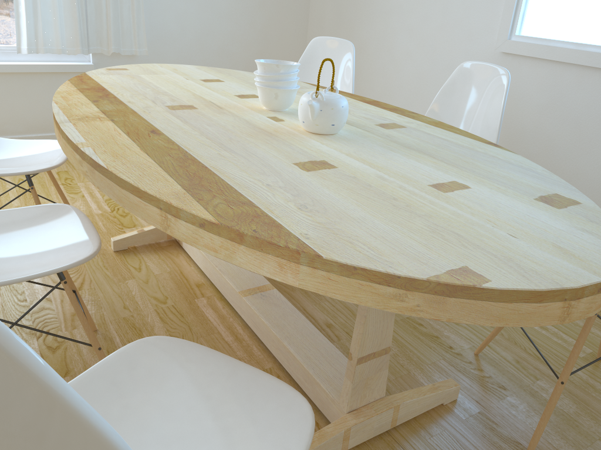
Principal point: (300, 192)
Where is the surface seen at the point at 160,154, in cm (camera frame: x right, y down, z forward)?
(-32, -9, 120)

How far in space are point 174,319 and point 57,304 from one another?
0.42 metres

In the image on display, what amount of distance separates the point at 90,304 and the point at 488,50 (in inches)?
92.9

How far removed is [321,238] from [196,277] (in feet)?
4.38

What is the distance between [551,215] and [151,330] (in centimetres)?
130

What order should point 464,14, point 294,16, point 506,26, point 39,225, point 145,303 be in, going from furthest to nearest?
point 294,16 → point 464,14 → point 506,26 → point 145,303 → point 39,225

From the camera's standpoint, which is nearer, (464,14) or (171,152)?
(171,152)

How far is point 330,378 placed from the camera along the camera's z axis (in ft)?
4.81

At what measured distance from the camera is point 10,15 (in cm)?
321

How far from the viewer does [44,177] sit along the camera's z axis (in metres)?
2.96

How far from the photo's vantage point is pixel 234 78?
7.51 feet

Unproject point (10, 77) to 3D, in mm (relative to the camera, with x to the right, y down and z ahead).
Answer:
(-1814, -722, 3247)

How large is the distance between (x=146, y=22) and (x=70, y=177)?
126cm

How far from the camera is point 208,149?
4.16 ft

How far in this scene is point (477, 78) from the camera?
7.02ft

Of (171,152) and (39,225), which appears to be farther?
(39,225)

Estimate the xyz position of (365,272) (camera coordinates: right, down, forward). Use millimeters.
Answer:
(99, 121, 784)

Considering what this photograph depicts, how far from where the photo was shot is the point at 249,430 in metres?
0.81

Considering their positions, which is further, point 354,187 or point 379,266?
point 354,187

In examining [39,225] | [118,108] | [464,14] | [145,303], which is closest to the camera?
[39,225]

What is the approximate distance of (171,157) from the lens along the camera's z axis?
1190 mm

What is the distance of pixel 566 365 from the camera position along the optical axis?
4.50ft

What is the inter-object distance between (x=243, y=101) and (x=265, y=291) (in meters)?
0.68
